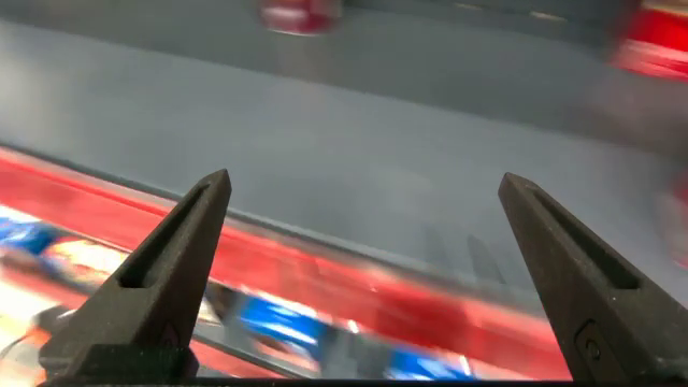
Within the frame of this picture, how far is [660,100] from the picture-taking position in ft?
0.901

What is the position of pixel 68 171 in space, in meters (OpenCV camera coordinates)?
(-0.191, -0.016, 0.243)

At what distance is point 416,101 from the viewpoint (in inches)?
10.85

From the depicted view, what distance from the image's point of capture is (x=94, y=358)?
0.060 metres

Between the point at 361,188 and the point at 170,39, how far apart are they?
267mm

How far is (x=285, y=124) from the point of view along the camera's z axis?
0.261m

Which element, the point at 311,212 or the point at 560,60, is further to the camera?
the point at 560,60

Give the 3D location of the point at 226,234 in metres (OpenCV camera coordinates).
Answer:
(-0.068, 0.024, 0.207)

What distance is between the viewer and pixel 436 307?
17.8 centimetres

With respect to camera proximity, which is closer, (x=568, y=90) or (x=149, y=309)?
(x=149, y=309)

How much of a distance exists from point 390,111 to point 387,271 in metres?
0.133

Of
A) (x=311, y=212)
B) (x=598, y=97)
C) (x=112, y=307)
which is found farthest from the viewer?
(x=598, y=97)

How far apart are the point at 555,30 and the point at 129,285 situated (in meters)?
0.414

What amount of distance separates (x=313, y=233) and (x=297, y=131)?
0.089 metres

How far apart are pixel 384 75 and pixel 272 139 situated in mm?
115

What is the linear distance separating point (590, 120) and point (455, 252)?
0.545 ft

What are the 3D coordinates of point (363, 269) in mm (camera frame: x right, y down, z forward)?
(12, 41, 191)

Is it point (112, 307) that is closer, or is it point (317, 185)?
point (112, 307)

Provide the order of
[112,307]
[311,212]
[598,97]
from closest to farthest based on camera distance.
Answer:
[112,307], [311,212], [598,97]

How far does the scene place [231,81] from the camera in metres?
0.297

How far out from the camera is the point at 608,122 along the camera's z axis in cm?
26.0

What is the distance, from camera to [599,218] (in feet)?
0.680

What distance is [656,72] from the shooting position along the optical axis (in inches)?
11.65
